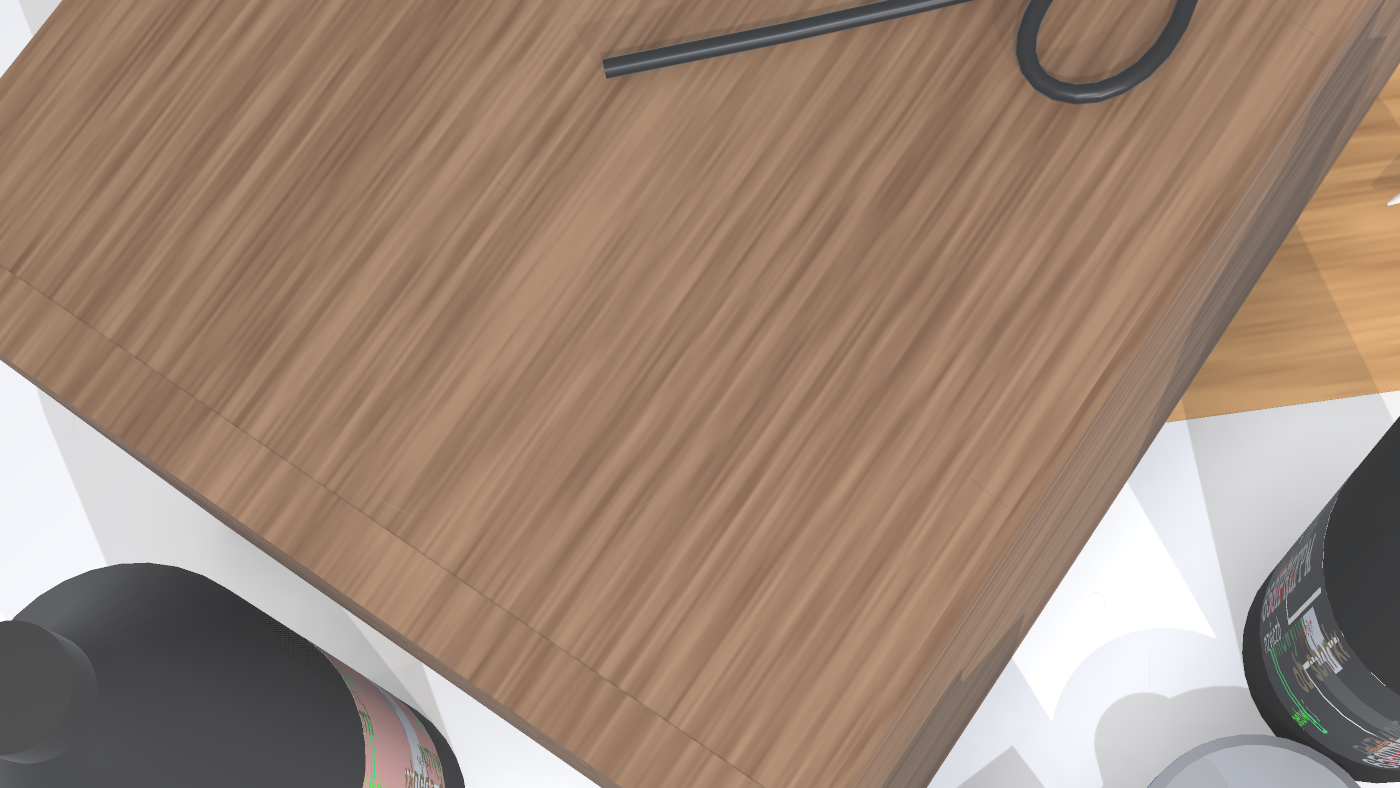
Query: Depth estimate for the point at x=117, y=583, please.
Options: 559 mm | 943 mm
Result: 559 mm
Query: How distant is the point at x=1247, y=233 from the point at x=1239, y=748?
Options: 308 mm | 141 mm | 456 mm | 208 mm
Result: 208 mm
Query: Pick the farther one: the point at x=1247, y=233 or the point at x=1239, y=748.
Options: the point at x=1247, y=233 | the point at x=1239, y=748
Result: the point at x=1239, y=748
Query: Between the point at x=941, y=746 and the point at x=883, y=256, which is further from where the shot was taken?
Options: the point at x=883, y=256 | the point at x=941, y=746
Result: the point at x=941, y=746
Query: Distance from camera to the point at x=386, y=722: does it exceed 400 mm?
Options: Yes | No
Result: Yes
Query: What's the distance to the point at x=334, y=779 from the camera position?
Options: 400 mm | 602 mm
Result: 602 mm
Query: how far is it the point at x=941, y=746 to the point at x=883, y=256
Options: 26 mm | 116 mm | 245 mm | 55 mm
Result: 245 mm
